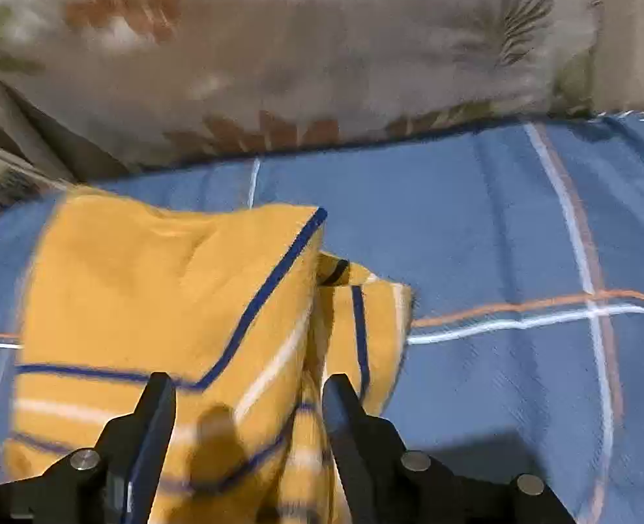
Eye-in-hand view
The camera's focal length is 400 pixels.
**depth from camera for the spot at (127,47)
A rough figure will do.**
8in

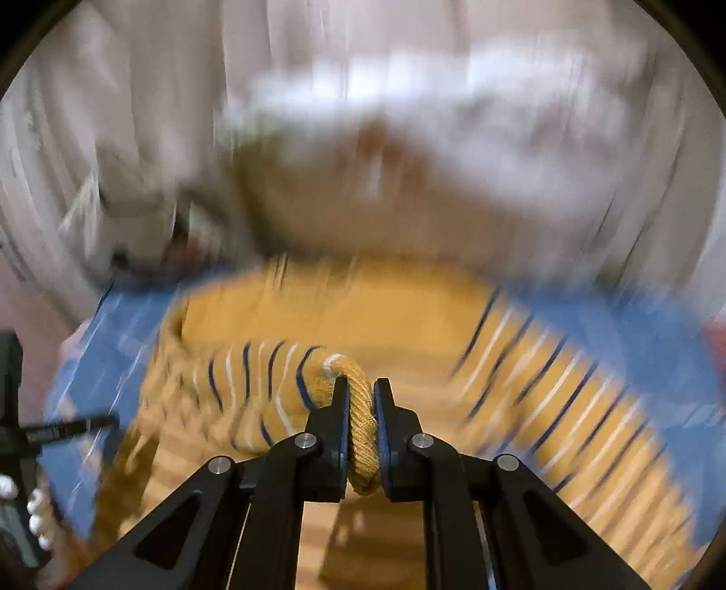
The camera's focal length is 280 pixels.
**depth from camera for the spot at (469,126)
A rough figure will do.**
7in

